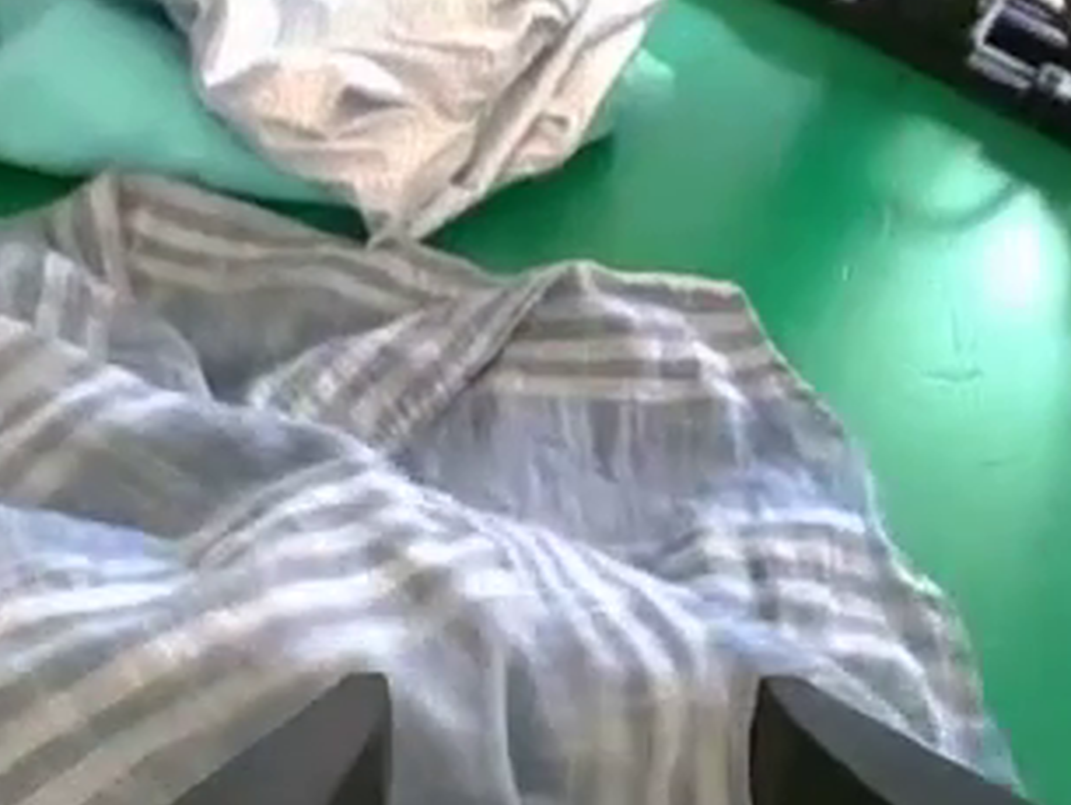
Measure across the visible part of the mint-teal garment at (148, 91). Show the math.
Physical span ~ 6.1 cm
Edges: (139, 170), (158, 13)
Apparent span = sqrt((158 - 139)**2 + (170 - 13)**2) = 158 px
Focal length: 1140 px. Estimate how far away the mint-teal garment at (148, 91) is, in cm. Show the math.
Depth = focal length * physical span / apparent span = 1140 * 6.1 / 158 = 44.0 cm
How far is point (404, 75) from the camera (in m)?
0.435
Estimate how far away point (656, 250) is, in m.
0.491
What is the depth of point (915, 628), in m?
0.402
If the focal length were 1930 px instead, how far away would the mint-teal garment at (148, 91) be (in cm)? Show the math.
Depth = focal length * physical span / apparent span = 1930 * 6.1 / 158 = 74.5 cm
